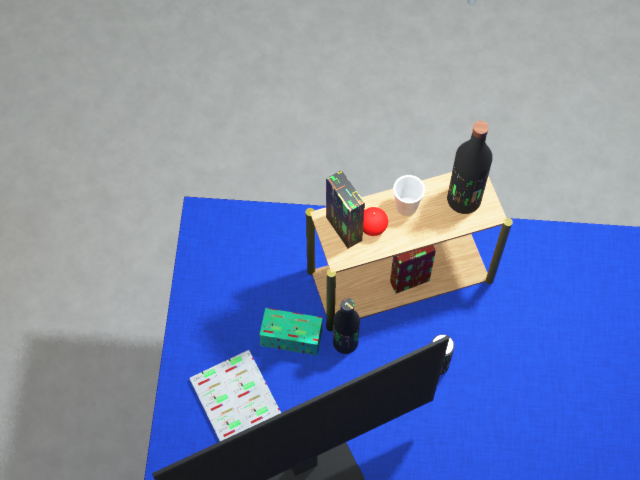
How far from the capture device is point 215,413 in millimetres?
2715

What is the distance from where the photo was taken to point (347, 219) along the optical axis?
2445mm

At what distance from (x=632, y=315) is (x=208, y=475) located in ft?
3.708

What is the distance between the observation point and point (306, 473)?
2658 mm

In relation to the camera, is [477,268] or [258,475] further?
[477,268]

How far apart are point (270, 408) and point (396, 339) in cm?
34.1

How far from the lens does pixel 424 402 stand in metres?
2.586

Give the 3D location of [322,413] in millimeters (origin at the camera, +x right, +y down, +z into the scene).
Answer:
(5, 335, 2301)

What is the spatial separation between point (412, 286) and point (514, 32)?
1742 mm

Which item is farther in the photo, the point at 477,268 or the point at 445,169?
the point at 445,169

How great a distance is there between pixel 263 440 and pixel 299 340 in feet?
1.589

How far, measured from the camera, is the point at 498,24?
430.3cm

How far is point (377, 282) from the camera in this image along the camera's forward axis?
286.3 cm

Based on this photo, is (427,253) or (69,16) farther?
(69,16)

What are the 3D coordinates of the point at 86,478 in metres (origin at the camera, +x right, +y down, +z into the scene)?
(-0.702, 0.717, 3.580)

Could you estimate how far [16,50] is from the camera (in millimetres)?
4255

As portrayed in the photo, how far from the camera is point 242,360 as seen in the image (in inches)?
109.09
